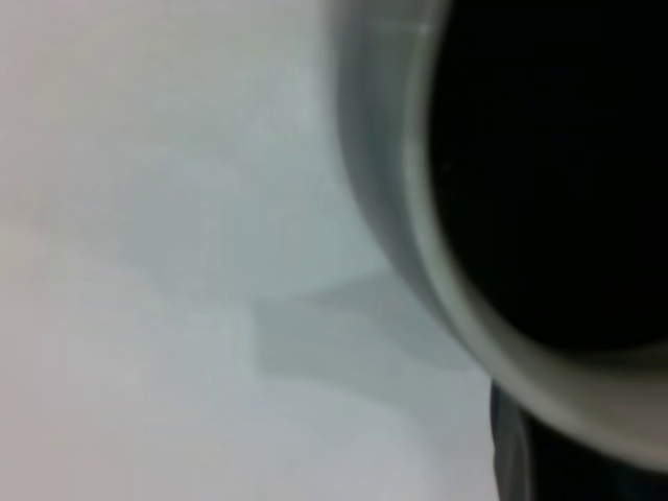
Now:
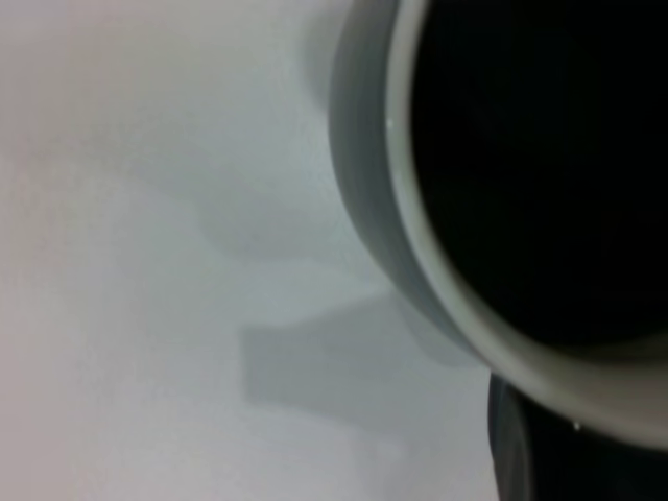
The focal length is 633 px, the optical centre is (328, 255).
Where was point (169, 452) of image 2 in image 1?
out of view
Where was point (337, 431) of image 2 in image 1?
out of view
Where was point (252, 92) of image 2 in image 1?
out of view
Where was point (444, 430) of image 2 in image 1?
out of view
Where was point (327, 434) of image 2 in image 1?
out of view
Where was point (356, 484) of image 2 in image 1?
out of view
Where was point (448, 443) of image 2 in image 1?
out of view
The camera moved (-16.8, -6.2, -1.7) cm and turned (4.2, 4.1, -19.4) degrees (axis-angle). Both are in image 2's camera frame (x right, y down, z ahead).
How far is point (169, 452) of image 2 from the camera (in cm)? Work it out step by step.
In image 1: out of view, so can't triangulate
Depth by eye ≈ 19.3 cm
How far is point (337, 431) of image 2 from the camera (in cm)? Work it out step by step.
In image 1: out of view, so can't triangulate
Depth by eye ≈ 19.0 cm
